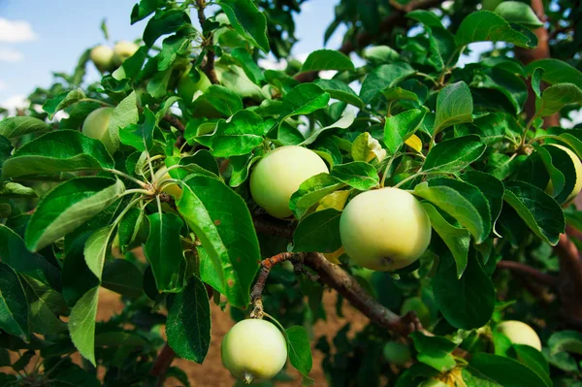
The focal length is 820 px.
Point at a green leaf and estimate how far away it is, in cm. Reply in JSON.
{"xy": [223, 233], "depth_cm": 60.9}
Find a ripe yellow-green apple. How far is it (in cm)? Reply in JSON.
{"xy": [384, 229], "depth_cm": 62.1}
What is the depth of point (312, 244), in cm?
69.6
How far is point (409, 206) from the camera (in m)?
0.63
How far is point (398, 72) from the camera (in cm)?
90.8
